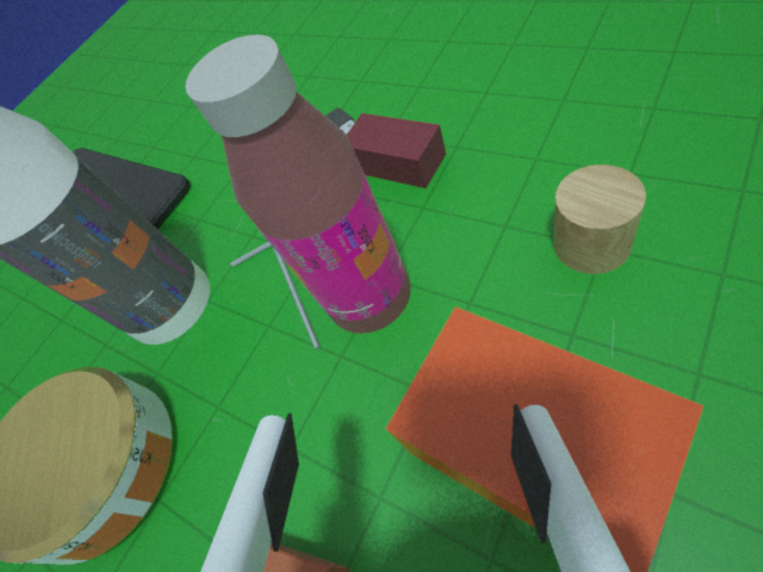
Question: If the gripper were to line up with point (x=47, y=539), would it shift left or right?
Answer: Left

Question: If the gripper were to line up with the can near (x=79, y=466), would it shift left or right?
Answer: Left

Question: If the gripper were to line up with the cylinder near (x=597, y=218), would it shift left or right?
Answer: Right

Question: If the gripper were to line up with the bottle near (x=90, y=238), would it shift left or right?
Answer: Left

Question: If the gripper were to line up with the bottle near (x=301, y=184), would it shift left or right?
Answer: Left

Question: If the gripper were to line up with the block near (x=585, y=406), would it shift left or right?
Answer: Right

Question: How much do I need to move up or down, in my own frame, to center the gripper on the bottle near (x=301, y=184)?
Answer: Up by 6.8 centimetres

